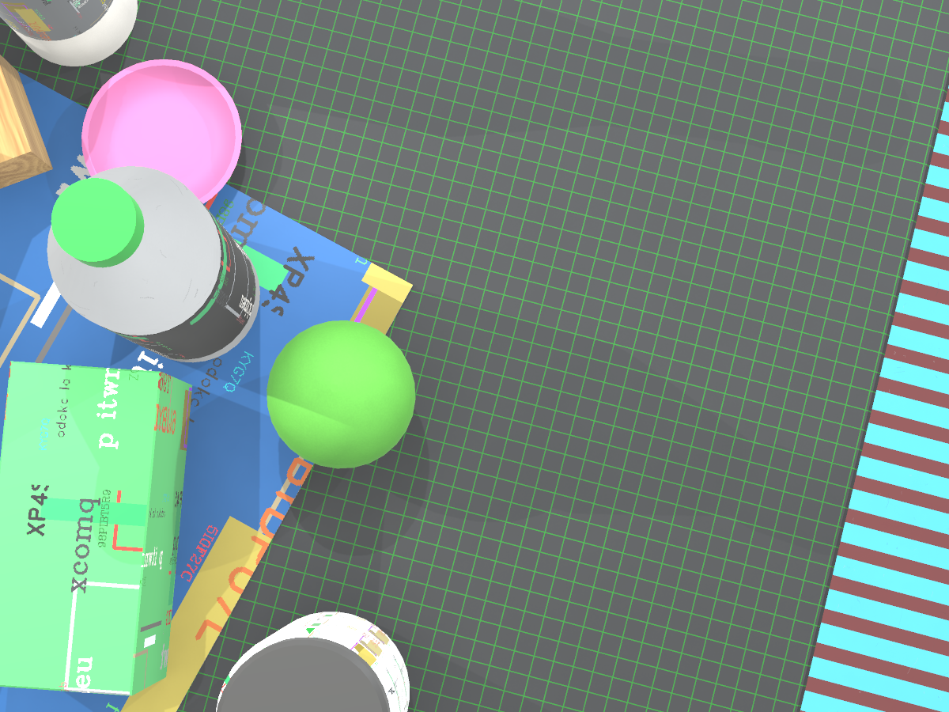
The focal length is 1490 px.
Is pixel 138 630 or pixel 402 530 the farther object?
pixel 402 530

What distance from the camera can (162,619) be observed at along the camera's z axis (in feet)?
2.208

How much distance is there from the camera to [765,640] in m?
0.695

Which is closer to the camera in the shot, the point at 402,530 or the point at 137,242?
the point at 137,242

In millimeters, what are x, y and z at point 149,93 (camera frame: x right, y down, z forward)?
(-156, -126, 715)

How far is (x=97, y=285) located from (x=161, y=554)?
0.511 feet

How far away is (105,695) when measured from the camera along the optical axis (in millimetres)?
690

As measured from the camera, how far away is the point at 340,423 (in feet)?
2.100

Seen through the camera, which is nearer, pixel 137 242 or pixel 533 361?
pixel 137 242

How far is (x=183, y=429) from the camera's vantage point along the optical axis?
0.691 metres

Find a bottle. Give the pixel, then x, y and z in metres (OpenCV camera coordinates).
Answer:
(152, 264), at (-0.120, -0.034, 0.554)

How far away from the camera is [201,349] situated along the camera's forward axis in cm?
66.8

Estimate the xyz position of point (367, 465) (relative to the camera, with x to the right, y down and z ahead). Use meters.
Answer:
(-0.051, 0.052, 0.703)

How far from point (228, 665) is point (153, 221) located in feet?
0.788

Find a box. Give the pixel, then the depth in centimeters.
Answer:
[89, 526], 62.7 centimeters

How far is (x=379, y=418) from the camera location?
0.645 metres

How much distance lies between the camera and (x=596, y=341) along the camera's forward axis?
709mm

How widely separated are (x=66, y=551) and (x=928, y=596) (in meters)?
0.904

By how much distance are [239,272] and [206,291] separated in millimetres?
56
